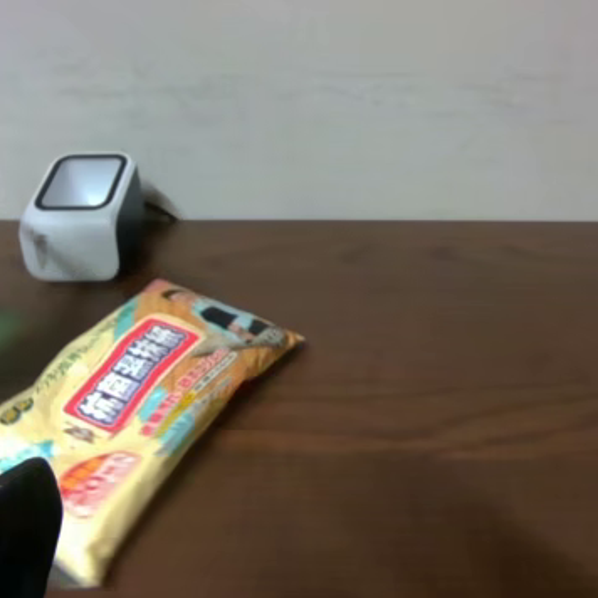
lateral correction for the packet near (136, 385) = Left
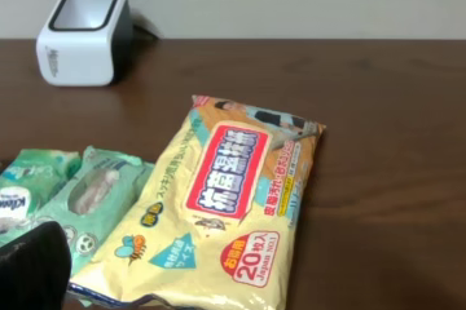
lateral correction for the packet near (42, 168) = Left
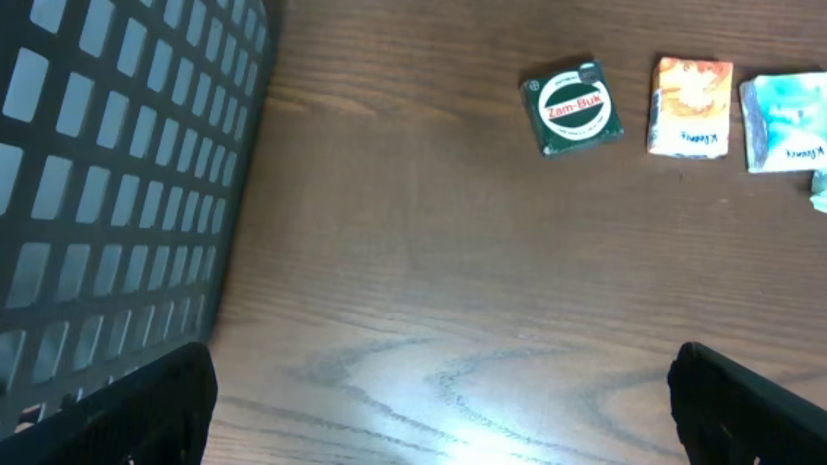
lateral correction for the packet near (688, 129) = Right
